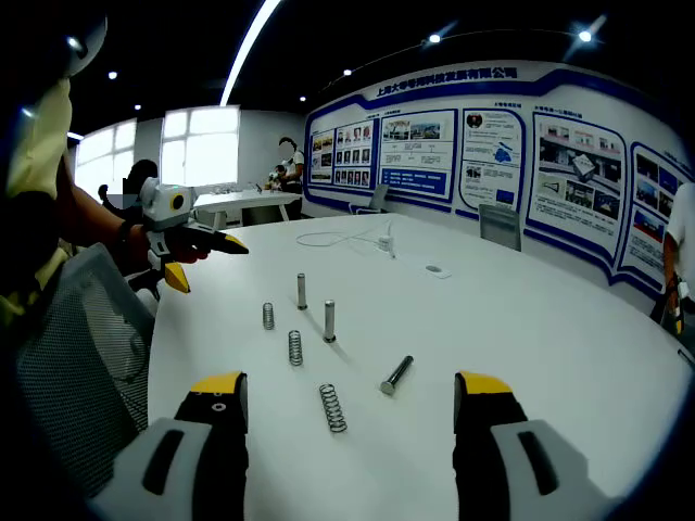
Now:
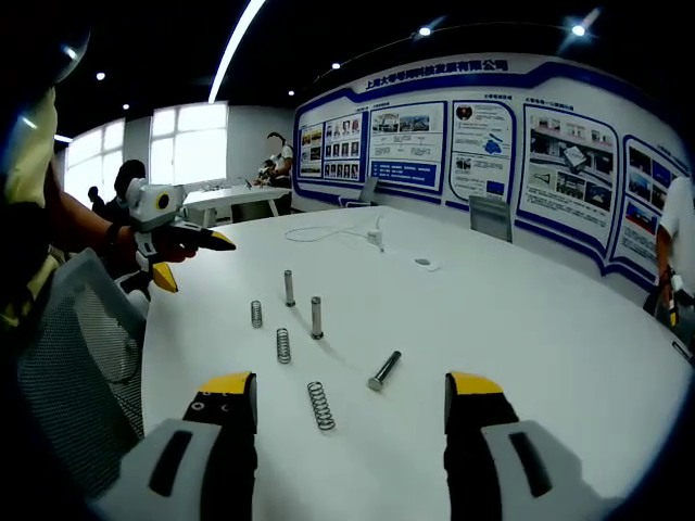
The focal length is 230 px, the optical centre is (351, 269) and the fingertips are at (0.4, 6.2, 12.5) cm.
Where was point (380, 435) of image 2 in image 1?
[391, 438]
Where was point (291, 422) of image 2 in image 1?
[301, 424]
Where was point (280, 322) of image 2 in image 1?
[292, 325]
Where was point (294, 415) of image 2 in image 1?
[304, 417]
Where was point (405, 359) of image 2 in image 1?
[417, 364]
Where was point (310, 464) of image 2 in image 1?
[319, 465]
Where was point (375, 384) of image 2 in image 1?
[387, 388]
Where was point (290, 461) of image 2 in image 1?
[297, 463]
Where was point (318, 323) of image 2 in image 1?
[331, 327]
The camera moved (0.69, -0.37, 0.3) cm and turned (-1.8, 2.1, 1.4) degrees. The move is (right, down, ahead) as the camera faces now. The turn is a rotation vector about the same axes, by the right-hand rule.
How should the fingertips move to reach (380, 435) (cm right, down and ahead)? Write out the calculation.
Same point in image 1: (391, 438)
Lens distortion: too large to triangulate
Estimated depth ~ 16.5 cm
Right of the camera ~ 2.6 cm
Down from the camera ~ 15.0 cm
From the fingertips = (right, down, depth) - fingertips = (2.6, 15.0, 16.5) - (0.4, 6.2, 12.5) = (2.2, 8.8, 4.0) cm
Between the fingers? no
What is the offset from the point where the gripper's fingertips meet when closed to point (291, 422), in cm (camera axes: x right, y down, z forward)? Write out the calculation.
Same point in image 1: (301, 424)
Lens distortion: too large to triangulate
Estimated depth ~ 17.2 cm
Right of the camera ~ -5.6 cm
Down from the camera ~ 14.2 cm
From the fingertips = (right, down, depth) - fingertips = (-5.6, 14.2, 17.2) - (0.4, 6.2, 12.5) = (-6.0, 8.0, 4.7) cm
Between the fingers? no
